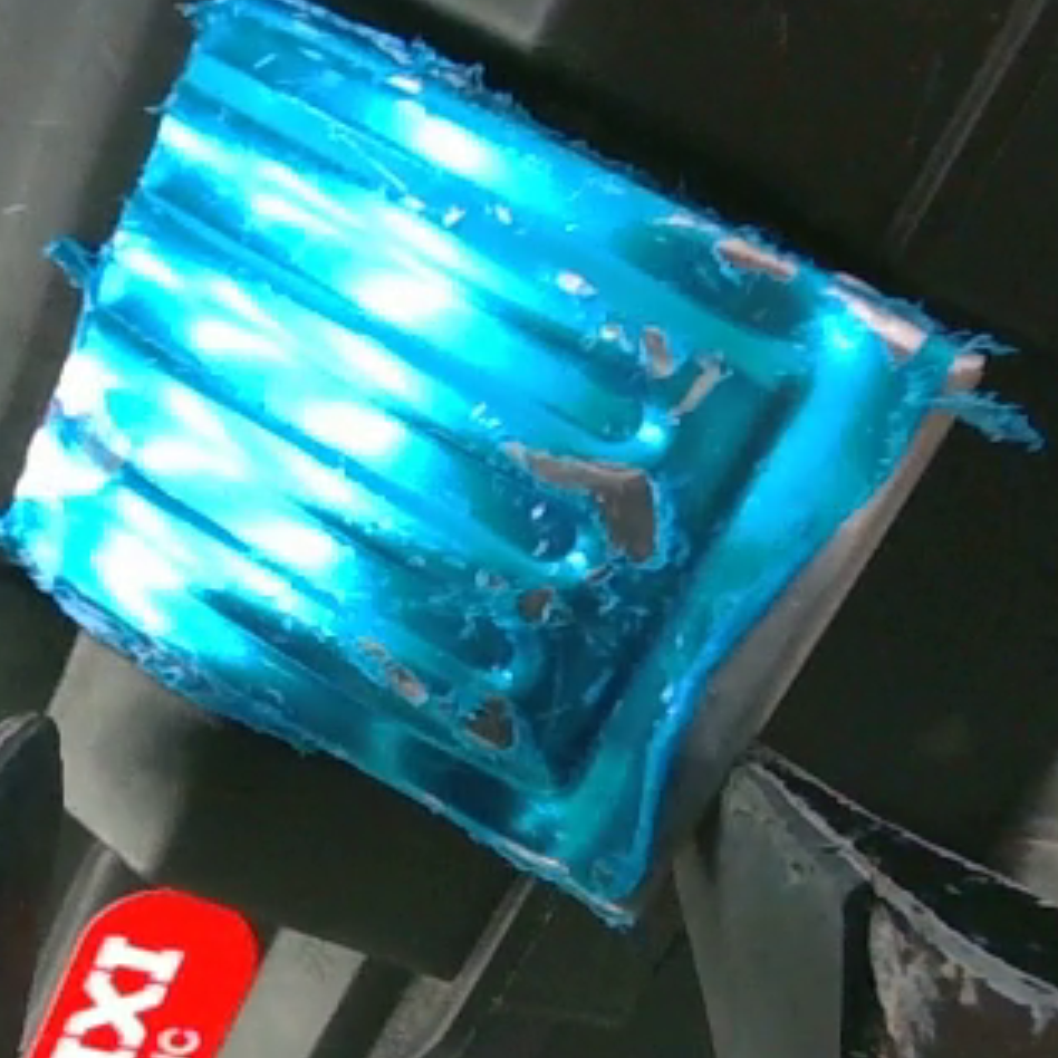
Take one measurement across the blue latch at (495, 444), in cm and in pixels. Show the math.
Physical span ~ 5.2 cm
Endpoints: (333, 755), (635, 180)
Span in pixels = sqrt((635 - 333)**2 + (755 - 180)**2) = 649 px
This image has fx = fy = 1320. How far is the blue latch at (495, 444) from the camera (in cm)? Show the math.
Distance from the camera = focal length * physical span / span in pixels = 1320 * 5.2 / 649 = 10.6 cm
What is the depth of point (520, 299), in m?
0.101
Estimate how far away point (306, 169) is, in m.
0.106
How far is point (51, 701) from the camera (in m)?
0.175
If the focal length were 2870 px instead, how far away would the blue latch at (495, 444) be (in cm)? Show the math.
Distance from the camera = focal length * physical span / span in pixels = 2870 * 5.2 / 649 = 23.0 cm
